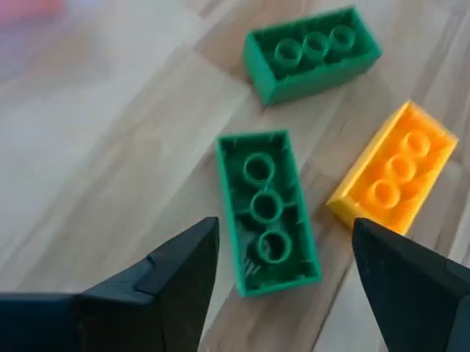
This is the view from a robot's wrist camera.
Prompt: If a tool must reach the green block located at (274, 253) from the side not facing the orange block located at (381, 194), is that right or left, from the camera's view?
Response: left

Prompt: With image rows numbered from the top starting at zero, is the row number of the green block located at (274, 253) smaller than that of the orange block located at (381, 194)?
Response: no

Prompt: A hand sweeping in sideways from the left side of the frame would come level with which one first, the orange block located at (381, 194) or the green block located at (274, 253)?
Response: the green block

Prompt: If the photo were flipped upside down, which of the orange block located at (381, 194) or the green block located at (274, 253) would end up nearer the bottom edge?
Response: the orange block

